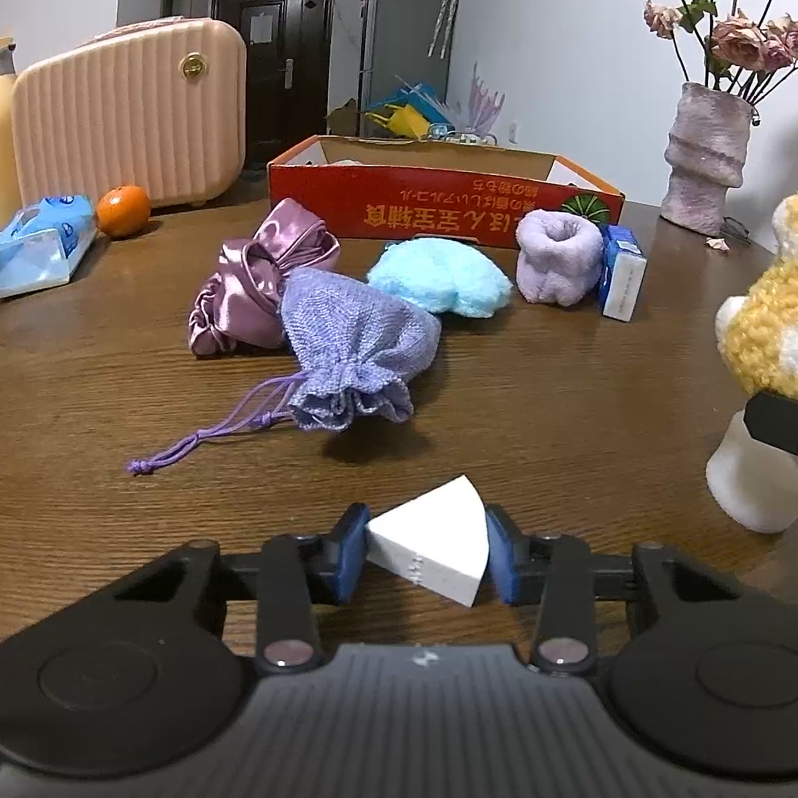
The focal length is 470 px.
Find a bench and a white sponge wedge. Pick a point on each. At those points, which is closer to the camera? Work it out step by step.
Bench: pixel (557, 420), depth ≈ 23.0 cm
White sponge wedge: pixel (431, 556), depth ≈ 13.7 cm
Comparison: 13.7 < 23.0
Closer to the camera: white sponge wedge
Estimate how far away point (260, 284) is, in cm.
22.5
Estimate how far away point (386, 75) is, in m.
2.441
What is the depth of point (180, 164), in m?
0.436
